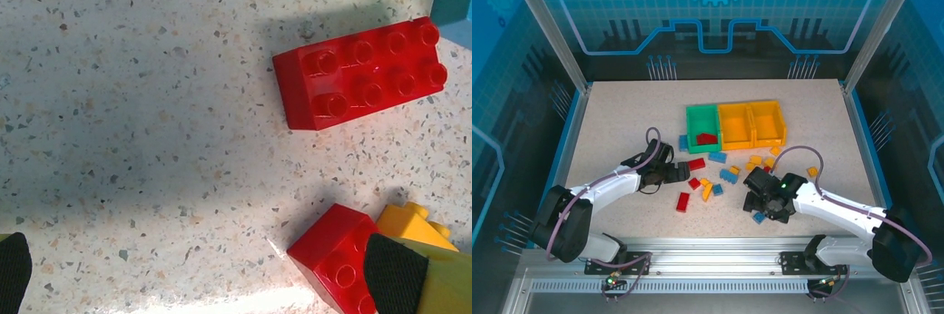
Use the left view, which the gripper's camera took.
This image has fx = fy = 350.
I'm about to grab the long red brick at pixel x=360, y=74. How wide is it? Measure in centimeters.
approximately 3.1 centimeters
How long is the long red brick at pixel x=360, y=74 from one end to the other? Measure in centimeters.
approximately 6.6 centimeters
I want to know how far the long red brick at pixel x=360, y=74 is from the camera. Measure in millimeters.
approximately 134 millimeters
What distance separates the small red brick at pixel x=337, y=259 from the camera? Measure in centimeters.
approximately 13.2 centimeters
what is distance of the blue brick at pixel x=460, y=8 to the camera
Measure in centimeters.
approximately 15.2 centimeters
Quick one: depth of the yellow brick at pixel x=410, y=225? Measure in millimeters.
approximately 147 millimeters
